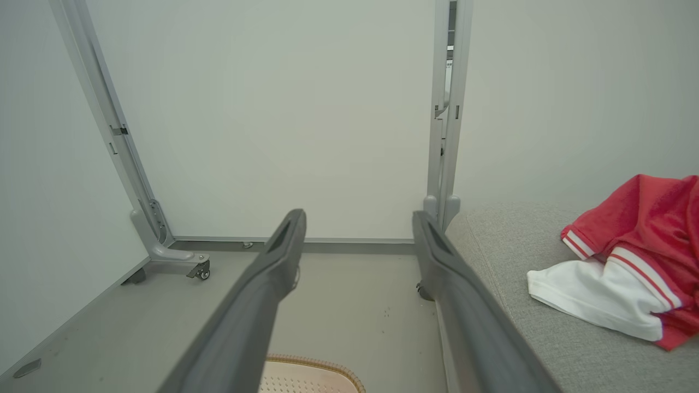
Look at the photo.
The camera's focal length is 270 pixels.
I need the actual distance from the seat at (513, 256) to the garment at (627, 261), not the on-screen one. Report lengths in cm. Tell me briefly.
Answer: Estimated: 13.5 cm.
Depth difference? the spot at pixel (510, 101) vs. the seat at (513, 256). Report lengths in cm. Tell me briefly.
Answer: That's about 31.0 cm.
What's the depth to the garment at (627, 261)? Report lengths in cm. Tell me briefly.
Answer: Around 24.5 cm.
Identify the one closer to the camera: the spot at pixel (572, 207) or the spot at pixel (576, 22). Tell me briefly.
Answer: The spot at pixel (572, 207) is the nearer one.
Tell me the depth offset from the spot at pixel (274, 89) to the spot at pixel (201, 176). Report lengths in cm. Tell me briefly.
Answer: About 14.5 cm further away.
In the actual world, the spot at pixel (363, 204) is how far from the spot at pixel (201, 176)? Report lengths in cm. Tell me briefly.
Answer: They're about 55.2 cm apart.
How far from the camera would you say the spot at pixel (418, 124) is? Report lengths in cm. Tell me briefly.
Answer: Depth: 74.1 cm.
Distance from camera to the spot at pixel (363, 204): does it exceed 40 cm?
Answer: yes
